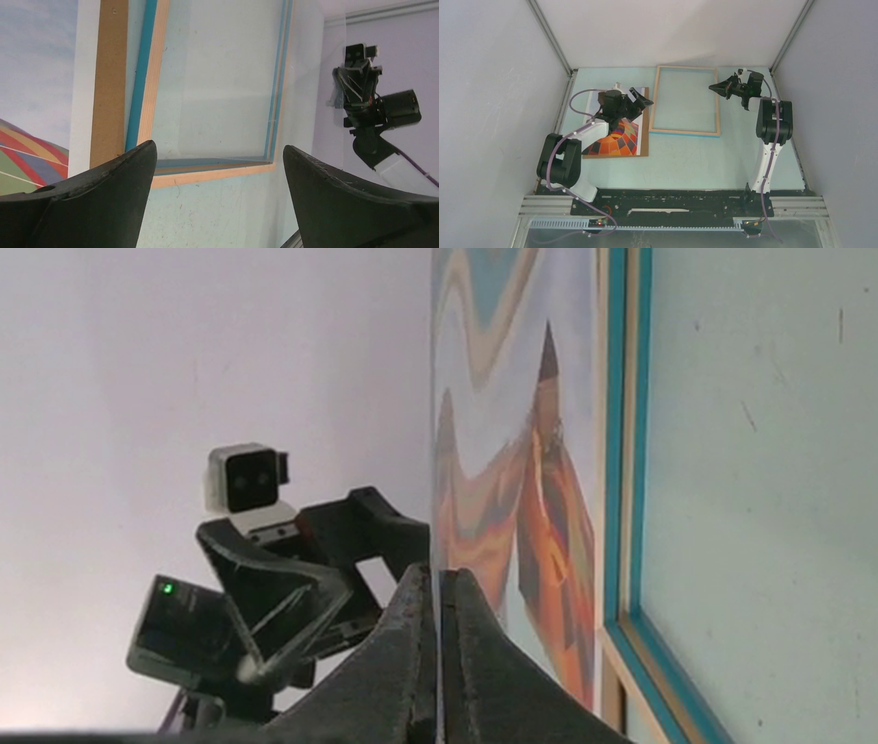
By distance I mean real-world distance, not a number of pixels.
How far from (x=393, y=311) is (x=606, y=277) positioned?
0.536 m

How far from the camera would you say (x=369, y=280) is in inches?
35.26

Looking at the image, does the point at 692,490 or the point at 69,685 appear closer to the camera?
the point at 692,490

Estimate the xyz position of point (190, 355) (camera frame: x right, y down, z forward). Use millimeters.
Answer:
(-281, -158, 903)

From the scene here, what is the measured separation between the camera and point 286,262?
0.881 meters

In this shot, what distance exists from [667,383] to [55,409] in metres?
0.760

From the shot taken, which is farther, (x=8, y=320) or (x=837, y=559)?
(x=8, y=320)

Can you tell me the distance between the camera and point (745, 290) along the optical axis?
292mm

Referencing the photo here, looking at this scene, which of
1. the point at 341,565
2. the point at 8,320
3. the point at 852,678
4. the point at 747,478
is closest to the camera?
the point at 852,678

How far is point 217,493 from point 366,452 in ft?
1.405

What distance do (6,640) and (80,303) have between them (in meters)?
0.427

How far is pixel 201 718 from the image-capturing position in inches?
23.09

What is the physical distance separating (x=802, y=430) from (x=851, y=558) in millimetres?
46

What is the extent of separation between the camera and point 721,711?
353mm

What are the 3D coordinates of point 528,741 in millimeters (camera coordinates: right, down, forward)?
(8, 22, 72)

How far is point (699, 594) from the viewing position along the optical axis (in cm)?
36.6

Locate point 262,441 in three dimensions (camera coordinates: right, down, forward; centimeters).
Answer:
(-20.7, -6.4, 93.9)

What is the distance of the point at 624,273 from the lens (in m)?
0.394

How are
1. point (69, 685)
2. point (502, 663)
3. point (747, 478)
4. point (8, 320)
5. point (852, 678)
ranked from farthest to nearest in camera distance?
point (69, 685) > point (8, 320) > point (747, 478) > point (852, 678) > point (502, 663)

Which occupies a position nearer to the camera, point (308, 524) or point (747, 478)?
point (747, 478)

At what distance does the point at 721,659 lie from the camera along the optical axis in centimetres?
34.8

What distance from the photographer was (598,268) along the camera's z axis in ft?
1.471

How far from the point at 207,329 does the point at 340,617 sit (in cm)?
53.7
